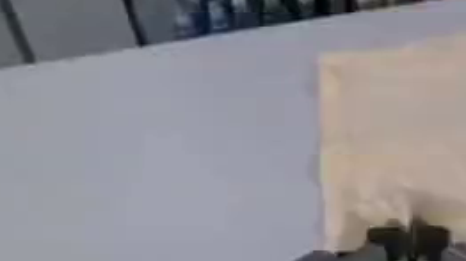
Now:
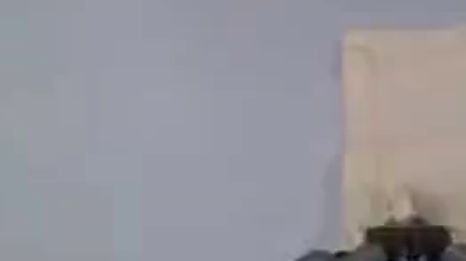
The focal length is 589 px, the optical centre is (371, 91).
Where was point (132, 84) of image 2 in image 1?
[140, 170]
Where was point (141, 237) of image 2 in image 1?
out of view
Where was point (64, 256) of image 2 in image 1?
out of view
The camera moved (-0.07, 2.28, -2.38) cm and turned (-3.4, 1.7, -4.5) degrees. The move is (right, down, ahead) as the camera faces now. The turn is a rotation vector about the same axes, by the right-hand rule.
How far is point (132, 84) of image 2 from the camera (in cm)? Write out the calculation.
In image 1: (140, 170)
Lens distortion: small
Without the rotation = (140, 170) rotated by (3.4, -1.7, 4.5) degrees = (117, 116)
Parallax in y = 116 - 84 = 32 px
Pixels from centre = 116 - 91 = 25 px
Depth = (focal length * move down - pixels from centre * move ahead) / parallax = (589 * 2.28 - 25 * (-2.38)) / 32 = (1342.92 - (-59.5)) / 32 = 1402.42 / 32 = 43.8 cm
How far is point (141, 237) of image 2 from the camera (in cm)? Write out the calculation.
In image 1: out of view, so can't triangulate
Depth ≈ 30.2 cm
